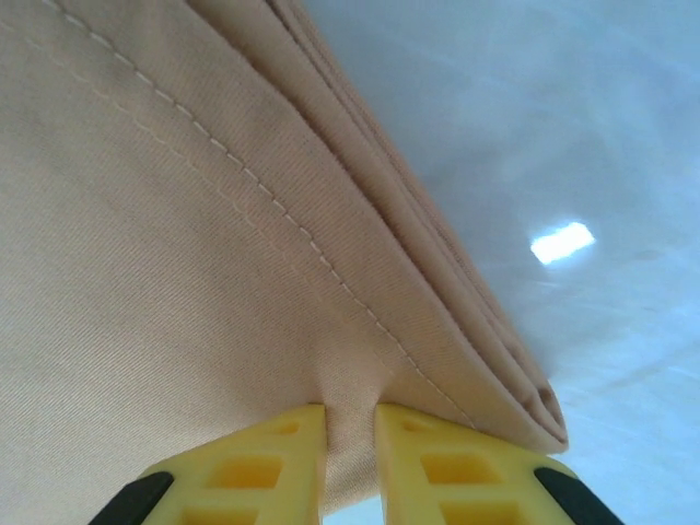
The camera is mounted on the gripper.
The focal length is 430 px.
Q: distance from camera to the spot at column 253, row 146?
A: I'd estimate 6.2 cm.
Q: distance from camera to the spot at column 74, row 135?
A: I'd estimate 6.5 cm.
Q: distance from camera to the spot at column 318, row 149?
A: I'd estimate 6.2 cm.
Q: distance from camera to the spot at column 126, row 356?
A: I'd estimate 8.4 cm.
Q: distance from camera to the spot at column 130, row 365?
A: I'd estimate 8.5 cm.
Q: distance from camera to the spot at column 531, row 151?
A: I'd estimate 6.4 cm.
Q: I'm checking: the spot at column 475, row 423 further than 3.1 cm from the camera?
A: yes
Q: Quick check: how far is the spot at column 475, row 423 from the spot at column 253, row 146?
A: roughly 6.1 cm
